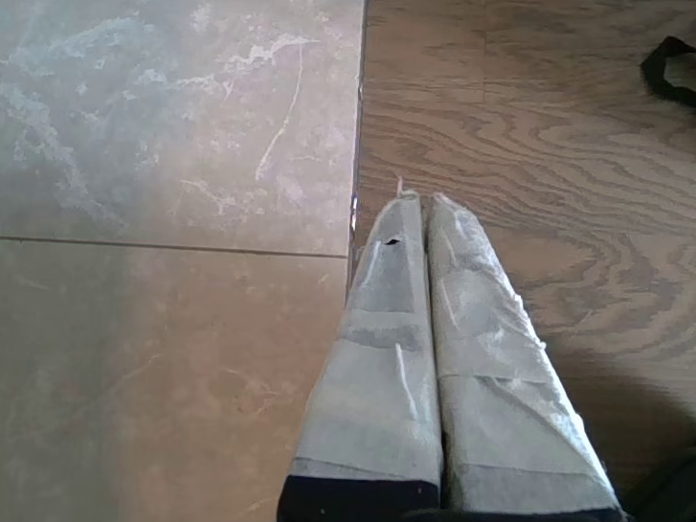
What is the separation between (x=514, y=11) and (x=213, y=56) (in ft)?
1.064

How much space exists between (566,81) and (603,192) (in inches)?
4.87

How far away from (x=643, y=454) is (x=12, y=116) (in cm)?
72.7

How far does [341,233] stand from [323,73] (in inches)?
6.77

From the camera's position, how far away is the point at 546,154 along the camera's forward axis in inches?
25.20

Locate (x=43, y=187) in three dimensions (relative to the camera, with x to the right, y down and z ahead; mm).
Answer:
(-309, -75, 637)

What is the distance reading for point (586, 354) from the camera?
62.3 cm

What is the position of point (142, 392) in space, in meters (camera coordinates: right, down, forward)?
(-0.198, 0.126, 0.609)

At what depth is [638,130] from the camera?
638 millimetres

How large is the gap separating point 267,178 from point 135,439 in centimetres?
28.4

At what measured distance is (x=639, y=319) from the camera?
2.047 feet

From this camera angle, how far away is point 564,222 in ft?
2.081

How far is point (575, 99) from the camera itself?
2.110 ft

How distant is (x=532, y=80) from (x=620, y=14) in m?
0.121

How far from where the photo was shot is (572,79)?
0.645 meters

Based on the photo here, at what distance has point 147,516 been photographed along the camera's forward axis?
594 millimetres

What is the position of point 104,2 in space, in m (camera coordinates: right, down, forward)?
(-0.259, -0.277, 0.663)

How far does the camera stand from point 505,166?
0.641m
